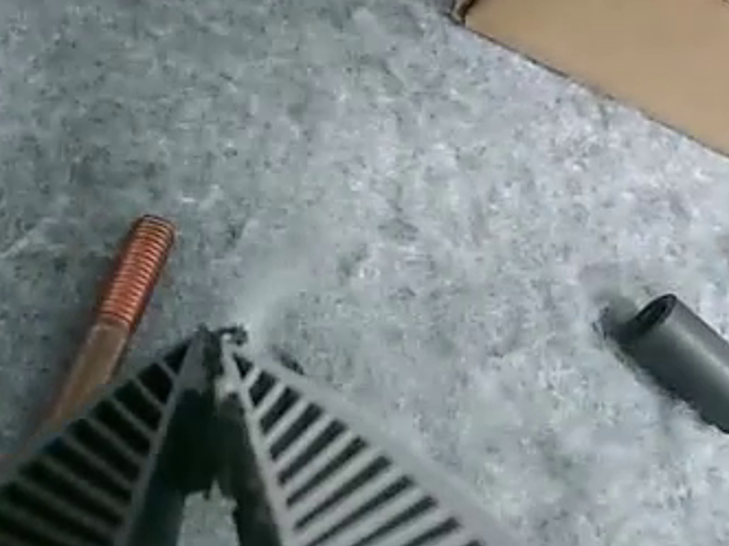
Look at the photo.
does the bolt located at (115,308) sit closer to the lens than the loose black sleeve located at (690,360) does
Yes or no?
yes
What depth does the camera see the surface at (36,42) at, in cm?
Depth: 22.0 cm.
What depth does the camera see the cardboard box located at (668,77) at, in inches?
Roughly 11.2 in.
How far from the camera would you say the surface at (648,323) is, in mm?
The camera is 259 mm from the surface at (648,323).
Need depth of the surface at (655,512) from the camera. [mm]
245 mm, roughly.
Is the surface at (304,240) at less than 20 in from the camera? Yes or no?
yes
